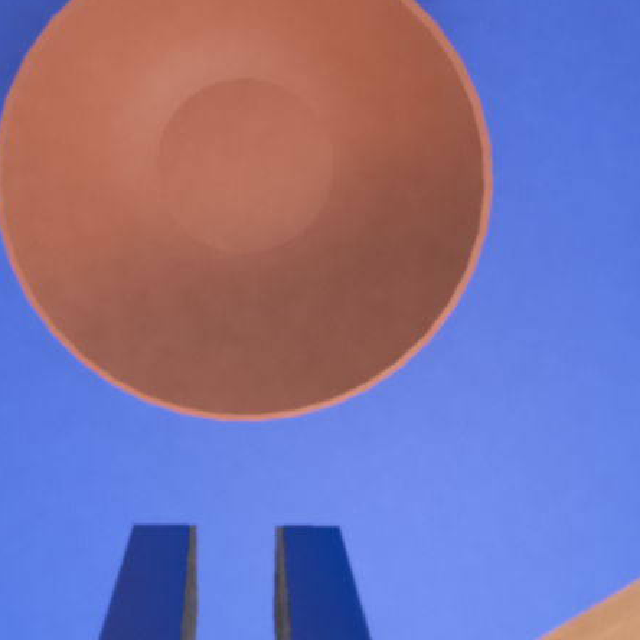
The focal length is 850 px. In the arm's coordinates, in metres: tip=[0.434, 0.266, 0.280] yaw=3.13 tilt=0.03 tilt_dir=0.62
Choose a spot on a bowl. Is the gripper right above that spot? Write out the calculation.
Bowl: at (242, 193)
Going straight down, the gripper lands at: (253, 152)
Gap right in the image ≈ -0.005 m
Gap up in the image ≈ -0.019 m
Image right, in the arm's axes = (cos(yaw), sin(yaw)) = (cos(3.13), sin(3.13)) = (-1.000, 0.012)
Image up, in the arm's axes = (-sin(yaw), cos(yaw)) = (-0.012, -1.000)
Move = gap right × image right + gap up × image up = -0.005 × (-1.000, 0.012) + (-0.019) × (-0.012, -1.000) = (0.005, 0.019) m
Target = tip + move = (0.434, 0.266) + (0.005, 0.019) = (0.439, 0.285) m
Length of the move = √(0.005² + 0.019²) = 0.01965 m
Lined up (within 0.02 m)? 0.01965 < 0.02, so yes
